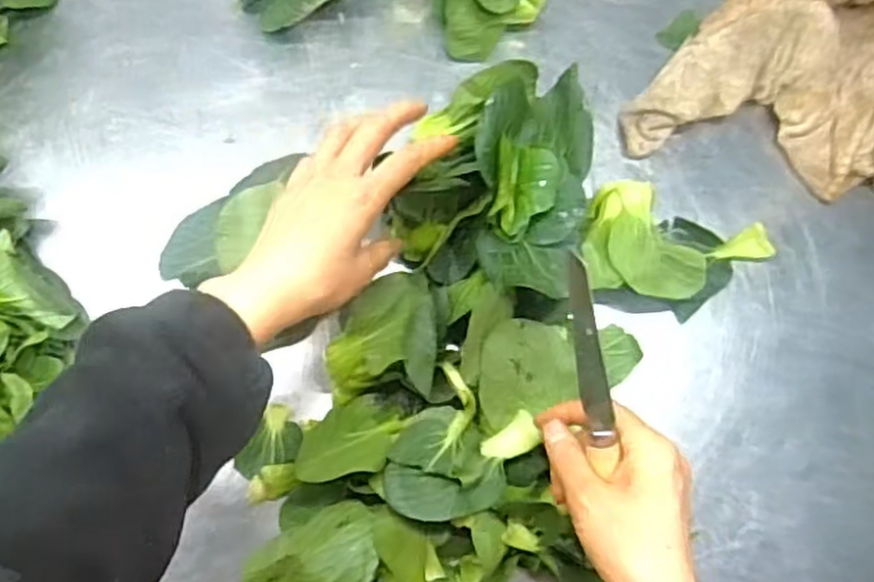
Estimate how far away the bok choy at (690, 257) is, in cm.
55.8
